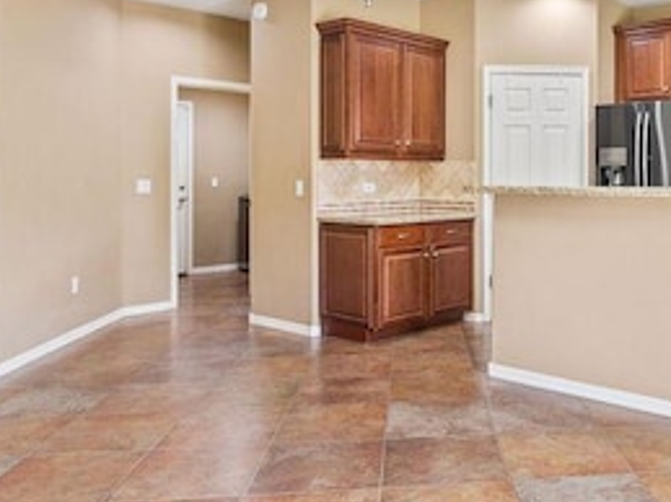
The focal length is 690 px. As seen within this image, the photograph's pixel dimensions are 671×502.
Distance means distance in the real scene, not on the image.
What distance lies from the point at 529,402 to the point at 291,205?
2.64 m

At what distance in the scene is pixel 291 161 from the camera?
5560mm

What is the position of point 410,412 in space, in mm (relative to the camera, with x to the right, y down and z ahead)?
(414, 813, 3630)

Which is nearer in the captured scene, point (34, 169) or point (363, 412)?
point (363, 412)

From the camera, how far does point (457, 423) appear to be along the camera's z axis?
11.3 feet

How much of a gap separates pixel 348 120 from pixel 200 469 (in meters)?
2.84

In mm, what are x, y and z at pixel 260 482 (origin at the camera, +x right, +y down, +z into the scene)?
(-249, 892, 2971)

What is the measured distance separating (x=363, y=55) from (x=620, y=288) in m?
2.74

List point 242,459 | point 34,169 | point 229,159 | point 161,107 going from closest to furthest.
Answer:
point 242,459
point 34,169
point 161,107
point 229,159

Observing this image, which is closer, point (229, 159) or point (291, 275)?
point (291, 275)

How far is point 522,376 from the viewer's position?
3968mm

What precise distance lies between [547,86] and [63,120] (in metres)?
3.60

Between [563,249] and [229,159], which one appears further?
[229,159]

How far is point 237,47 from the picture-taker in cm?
691

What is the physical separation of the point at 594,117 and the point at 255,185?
2.82 metres

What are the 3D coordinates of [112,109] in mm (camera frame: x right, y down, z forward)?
(-1711, -1177, 6115)

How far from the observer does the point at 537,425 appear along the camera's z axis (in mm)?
3303

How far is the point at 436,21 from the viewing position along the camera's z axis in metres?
5.73

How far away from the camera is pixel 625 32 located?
17.6 feet

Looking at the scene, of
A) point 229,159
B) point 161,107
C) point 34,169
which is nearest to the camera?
point 34,169

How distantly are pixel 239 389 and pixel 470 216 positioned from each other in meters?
2.40

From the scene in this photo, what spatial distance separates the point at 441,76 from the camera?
18.7ft

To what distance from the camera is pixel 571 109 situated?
536 cm
